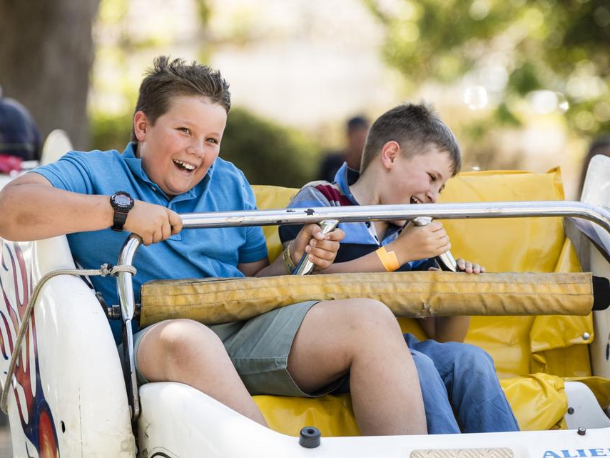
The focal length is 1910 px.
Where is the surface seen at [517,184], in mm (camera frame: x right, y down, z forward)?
(749, -156, 6704)

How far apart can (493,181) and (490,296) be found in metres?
1.53

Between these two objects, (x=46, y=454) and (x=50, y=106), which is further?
(x=50, y=106)

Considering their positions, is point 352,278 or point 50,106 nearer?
point 352,278

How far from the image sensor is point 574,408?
526 centimetres

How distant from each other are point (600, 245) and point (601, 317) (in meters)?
0.28

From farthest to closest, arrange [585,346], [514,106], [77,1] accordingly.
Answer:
1. [514,106]
2. [77,1]
3. [585,346]

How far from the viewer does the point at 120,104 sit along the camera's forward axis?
26.6 metres

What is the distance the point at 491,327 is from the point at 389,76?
2185 centimetres

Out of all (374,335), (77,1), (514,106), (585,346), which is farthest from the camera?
(514,106)

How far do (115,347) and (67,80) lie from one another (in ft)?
31.1

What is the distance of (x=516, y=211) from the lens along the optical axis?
5.06 metres

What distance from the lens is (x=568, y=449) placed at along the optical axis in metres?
4.15

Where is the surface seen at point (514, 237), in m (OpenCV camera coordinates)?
(0.71, 0.03, 6.51)

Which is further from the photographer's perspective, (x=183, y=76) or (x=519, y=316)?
(x=519, y=316)

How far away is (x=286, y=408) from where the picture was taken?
4874mm

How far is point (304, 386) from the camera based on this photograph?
4.91 meters

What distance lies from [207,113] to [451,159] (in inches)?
34.9

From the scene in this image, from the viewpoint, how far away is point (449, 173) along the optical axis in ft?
19.0

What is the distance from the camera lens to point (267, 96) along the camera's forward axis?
3224 centimetres

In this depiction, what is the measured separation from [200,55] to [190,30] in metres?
5.65

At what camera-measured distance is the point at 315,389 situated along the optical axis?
16.2 feet

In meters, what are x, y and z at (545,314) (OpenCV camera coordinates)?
(0.67, 0.24, 5.33)
